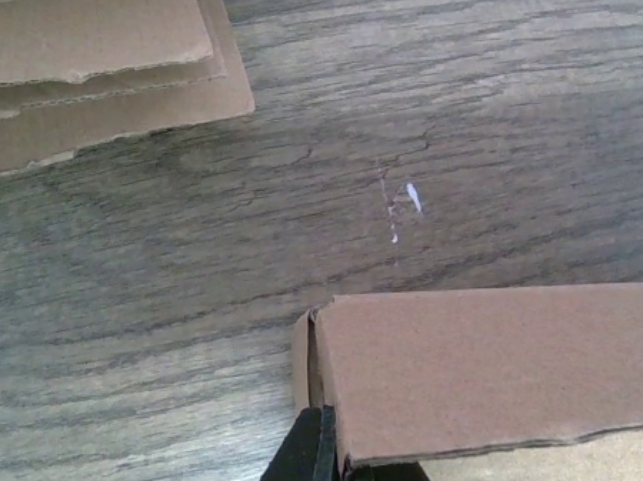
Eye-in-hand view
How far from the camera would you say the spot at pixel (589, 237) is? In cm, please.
21.4
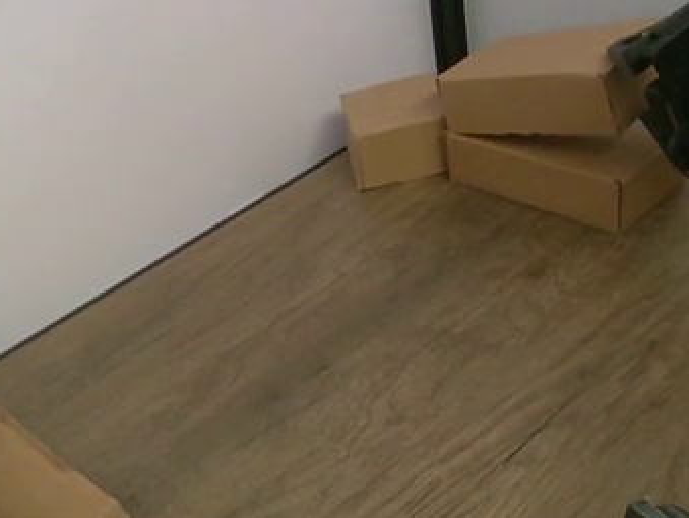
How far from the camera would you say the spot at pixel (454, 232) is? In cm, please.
72.0
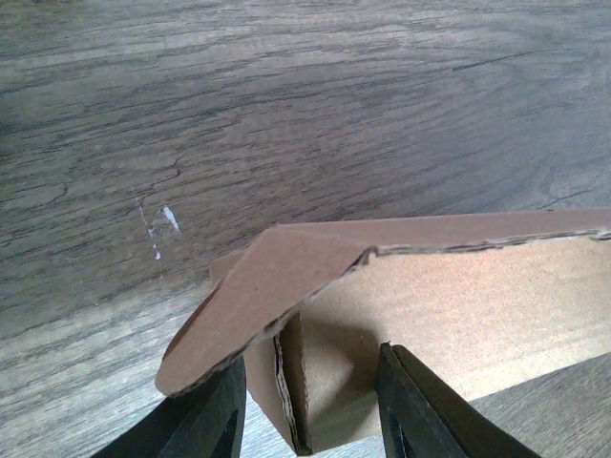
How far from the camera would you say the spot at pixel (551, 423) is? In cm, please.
25.0
